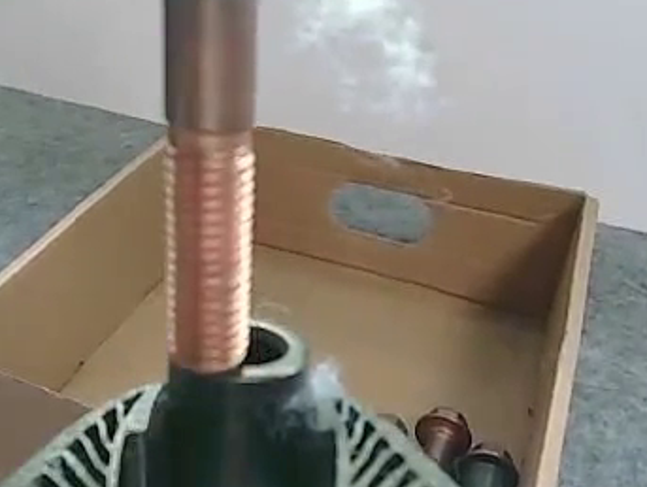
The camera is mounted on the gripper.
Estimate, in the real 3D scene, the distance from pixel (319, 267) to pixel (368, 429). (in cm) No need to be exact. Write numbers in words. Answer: thirty-one centimetres
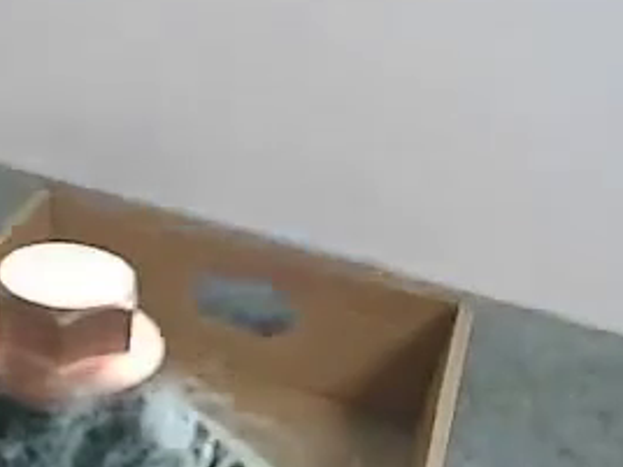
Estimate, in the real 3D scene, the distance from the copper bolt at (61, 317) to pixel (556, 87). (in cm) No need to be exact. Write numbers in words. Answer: forty-one centimetres
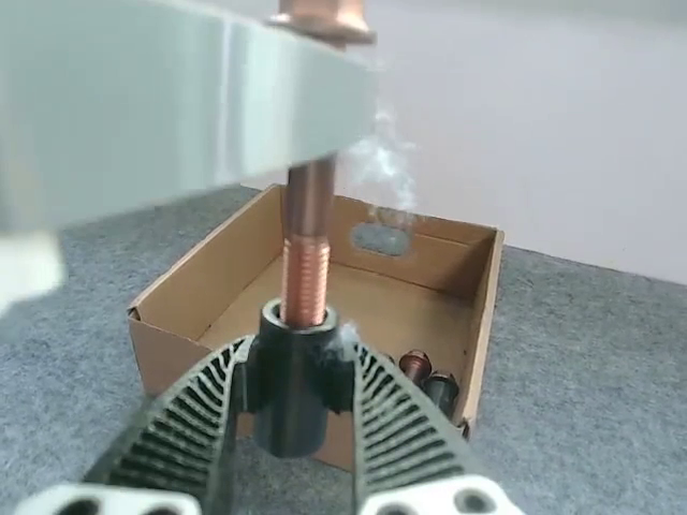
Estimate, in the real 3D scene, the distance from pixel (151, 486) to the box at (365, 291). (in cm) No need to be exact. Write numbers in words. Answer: thirty-three centimetres
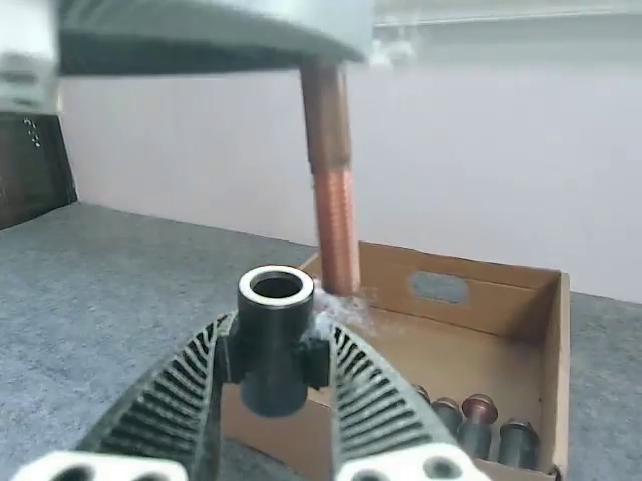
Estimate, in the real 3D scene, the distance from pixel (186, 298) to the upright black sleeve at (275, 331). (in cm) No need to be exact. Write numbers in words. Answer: thirty-seven centimetres
